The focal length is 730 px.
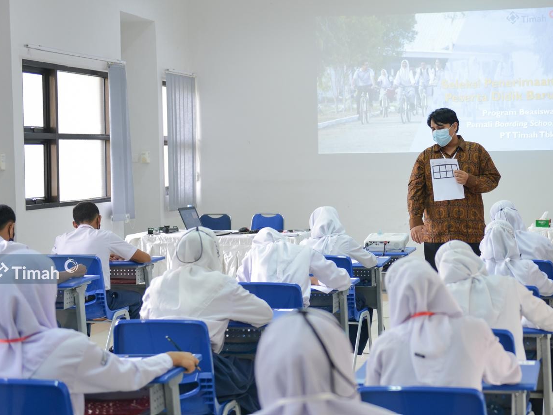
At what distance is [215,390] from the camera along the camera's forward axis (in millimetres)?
2916

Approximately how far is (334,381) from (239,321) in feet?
6.56

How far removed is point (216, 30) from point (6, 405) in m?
7.95

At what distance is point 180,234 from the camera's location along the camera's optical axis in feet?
22.9

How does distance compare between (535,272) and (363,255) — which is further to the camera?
(363,255)

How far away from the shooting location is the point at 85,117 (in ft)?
25.2

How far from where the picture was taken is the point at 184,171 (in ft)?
30.0

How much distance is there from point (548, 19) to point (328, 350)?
8.01 meters

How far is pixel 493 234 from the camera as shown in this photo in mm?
4194

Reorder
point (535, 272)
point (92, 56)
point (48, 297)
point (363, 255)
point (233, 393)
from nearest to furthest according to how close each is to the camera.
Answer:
point (48, 297)
point (233, 393)
point (535, 272)
point (363, 255)
point (92, 56)

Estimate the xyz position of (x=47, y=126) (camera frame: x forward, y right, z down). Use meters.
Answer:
(6.99, -2.19, -0.77)

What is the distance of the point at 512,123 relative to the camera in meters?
8.39

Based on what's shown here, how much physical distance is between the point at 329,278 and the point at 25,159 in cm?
344

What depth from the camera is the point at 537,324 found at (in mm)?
3095

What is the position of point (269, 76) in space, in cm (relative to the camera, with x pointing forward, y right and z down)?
(923, -9, -166)

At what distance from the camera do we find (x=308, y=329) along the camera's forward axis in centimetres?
119

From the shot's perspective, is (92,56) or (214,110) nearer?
(92,56)

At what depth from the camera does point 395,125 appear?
29.0 feet

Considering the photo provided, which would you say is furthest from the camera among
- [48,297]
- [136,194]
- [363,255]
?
[136,194]

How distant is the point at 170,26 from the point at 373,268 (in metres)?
5.03

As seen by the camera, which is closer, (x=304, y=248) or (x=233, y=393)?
(x=233, y=393)

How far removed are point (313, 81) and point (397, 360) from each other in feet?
23.7

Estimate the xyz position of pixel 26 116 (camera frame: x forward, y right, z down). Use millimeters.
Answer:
(6650, -2268, -827)
